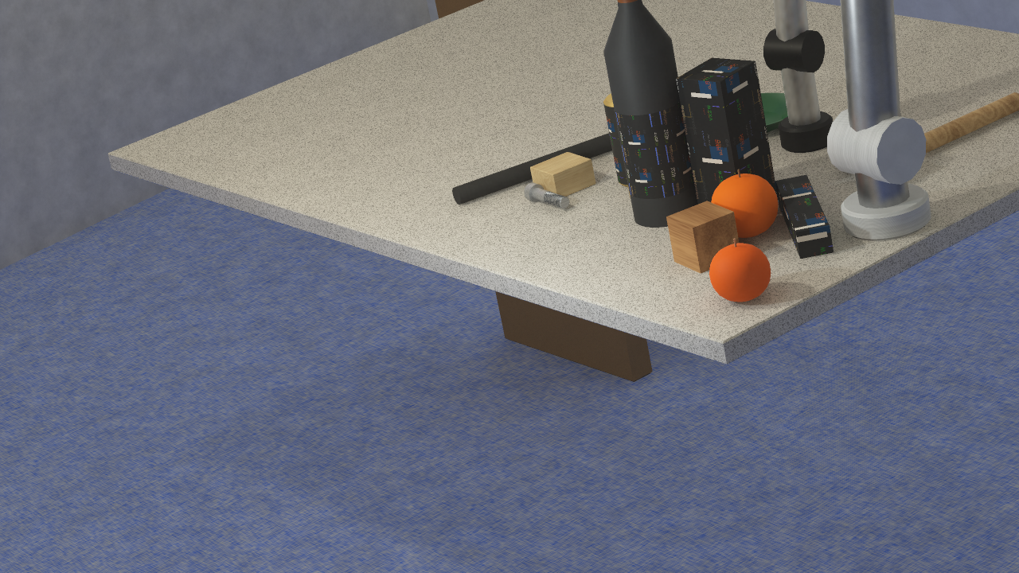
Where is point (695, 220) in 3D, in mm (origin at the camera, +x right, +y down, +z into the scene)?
(228, -80, 3297)

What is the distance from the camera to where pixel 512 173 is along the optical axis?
3700mm

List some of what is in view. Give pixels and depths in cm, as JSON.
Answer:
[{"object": "cube", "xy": [700, 234], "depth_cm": 328.5}, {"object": "box", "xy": [804, 216], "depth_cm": 330.8}]

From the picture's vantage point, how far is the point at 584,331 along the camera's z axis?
5318mm

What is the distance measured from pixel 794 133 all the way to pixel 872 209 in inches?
13.48

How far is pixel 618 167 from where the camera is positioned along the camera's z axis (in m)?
3.62

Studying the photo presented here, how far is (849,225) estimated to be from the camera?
10.851 feet

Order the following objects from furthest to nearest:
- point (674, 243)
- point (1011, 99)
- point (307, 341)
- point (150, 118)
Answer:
point (150, 118) → point (307, 341) → point (1011, 99) → point (674, 243)

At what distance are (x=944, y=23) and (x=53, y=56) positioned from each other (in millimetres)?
3117

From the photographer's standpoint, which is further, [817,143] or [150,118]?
[150,118]

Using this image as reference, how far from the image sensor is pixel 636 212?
3.48 meters

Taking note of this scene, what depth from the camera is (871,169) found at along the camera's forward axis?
3.25 metres

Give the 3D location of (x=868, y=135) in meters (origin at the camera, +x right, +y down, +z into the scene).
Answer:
(0.433, -0.182, 3.250)

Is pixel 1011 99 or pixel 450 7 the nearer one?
pixel 1011 99

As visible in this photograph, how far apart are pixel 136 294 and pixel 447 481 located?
1470mm

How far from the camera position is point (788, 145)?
142.66 inches

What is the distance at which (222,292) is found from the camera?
6128 mm

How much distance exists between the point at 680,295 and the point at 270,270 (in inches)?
120.08
